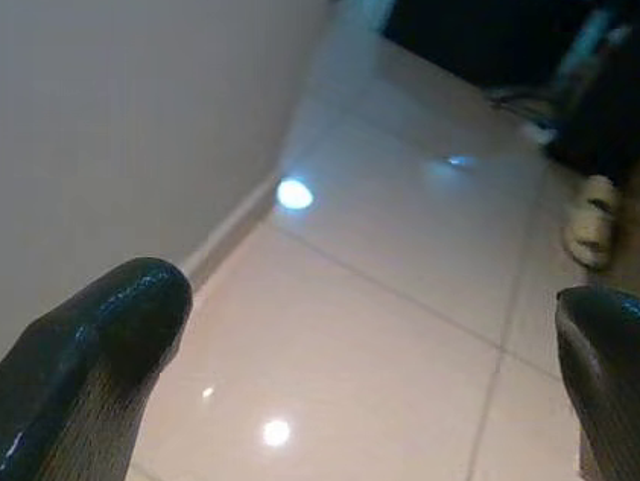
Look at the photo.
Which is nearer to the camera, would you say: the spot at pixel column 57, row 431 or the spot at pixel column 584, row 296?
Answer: The spot at pixel column 57, row 431.
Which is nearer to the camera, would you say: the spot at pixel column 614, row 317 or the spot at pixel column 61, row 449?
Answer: The spot at pixel column 61, row 449.
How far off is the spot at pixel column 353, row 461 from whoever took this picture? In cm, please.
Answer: 89.8 cm.
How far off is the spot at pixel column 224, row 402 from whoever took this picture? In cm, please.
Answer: 90.7 cm.
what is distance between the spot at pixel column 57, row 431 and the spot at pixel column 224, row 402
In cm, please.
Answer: 88.2 cm.
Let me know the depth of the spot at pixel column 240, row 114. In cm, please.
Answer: 86.7 cm.
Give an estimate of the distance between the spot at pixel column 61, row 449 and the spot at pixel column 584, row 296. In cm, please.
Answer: 7.9 cm.
